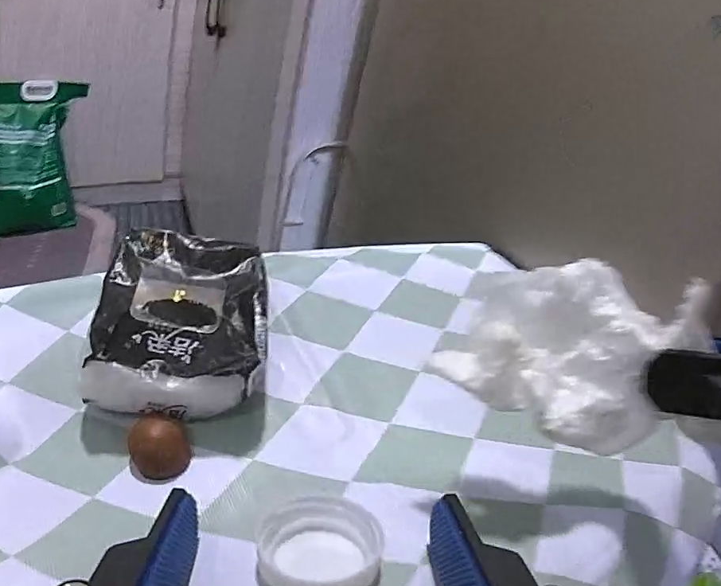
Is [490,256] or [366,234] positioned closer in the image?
[490,256]

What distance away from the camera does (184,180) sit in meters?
1.294

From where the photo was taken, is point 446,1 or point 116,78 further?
point 116,78

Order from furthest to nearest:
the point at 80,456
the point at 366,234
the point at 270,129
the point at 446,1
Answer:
the point at 270,129
the point at 366,234
the point at 446,1
the point at 80,456

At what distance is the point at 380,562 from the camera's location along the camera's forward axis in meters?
0.109

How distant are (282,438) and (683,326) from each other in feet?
0.419

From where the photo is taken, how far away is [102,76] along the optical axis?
3.590ft

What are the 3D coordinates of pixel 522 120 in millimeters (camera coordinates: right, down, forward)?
(102, -111, 284)

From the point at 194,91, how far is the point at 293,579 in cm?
120.5

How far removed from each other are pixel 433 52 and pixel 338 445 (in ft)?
1.097

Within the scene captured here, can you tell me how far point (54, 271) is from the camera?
0.961 m

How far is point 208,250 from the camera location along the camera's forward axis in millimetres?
179

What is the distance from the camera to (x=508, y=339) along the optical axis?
0.128 meters

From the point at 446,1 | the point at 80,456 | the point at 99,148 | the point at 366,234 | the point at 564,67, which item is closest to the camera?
the point at 80,456

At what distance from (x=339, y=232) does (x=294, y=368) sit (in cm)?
39.8

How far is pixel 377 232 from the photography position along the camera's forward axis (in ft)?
1.575

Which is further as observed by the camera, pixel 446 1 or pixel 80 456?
pixel 446 1

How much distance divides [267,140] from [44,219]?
0.874 m

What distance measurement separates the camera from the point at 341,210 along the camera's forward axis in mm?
554

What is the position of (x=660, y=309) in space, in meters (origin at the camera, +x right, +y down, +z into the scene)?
(0.147, 0.002, 0.207)

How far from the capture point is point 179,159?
1.333 m

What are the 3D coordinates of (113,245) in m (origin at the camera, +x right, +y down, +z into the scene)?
(-0.605, -0.136, 1.103)

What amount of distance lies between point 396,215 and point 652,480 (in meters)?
0.331
